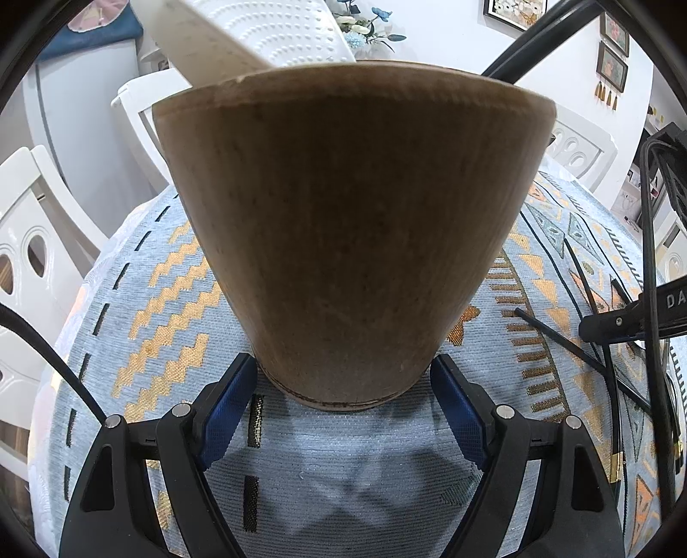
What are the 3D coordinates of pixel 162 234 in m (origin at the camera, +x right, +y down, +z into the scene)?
(-0.150, -0.045, 0.183)

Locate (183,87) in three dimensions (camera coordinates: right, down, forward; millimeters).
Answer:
(-319, -405, 349)

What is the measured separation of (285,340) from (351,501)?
0.256 ft

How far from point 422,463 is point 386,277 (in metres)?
0.095

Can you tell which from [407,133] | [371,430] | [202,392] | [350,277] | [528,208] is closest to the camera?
[407,133]

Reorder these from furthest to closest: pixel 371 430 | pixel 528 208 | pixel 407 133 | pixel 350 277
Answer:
pixel 528 208
pixel 371 430
pixel 350 277
pixel 407 133

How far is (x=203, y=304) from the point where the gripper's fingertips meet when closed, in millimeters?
87

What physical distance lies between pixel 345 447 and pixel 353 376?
4.6cm

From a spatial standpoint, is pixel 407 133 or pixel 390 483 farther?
pixel 390 483

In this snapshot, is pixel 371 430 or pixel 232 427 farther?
pixel 371 430

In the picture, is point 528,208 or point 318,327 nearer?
point 318,327

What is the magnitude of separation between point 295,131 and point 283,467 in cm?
11.7

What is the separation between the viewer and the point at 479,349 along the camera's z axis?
130 mm

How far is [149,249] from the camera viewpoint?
0.564 ft

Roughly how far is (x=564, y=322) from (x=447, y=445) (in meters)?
0.131

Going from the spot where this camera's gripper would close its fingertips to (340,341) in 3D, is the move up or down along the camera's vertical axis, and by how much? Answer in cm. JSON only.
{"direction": "up", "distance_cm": 2.1}

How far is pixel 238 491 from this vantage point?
0.266 feet

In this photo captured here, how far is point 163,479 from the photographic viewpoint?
3.01 inches

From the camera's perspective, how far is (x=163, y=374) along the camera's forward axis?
0.114 m

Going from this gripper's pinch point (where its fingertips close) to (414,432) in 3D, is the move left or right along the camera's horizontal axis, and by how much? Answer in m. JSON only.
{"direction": "right", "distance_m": 0.033}

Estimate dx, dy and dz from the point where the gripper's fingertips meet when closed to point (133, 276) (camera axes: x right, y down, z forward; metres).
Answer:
(-0.155, -0.042, 0.023)

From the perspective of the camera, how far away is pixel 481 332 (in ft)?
0.452

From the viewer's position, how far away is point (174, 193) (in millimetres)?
230

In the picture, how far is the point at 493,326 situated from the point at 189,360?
17.6cm

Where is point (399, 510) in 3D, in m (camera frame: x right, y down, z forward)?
(0.025, 0.094, 0.079)

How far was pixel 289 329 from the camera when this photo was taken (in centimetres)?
6.4

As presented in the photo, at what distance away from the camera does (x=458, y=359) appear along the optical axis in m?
0.127
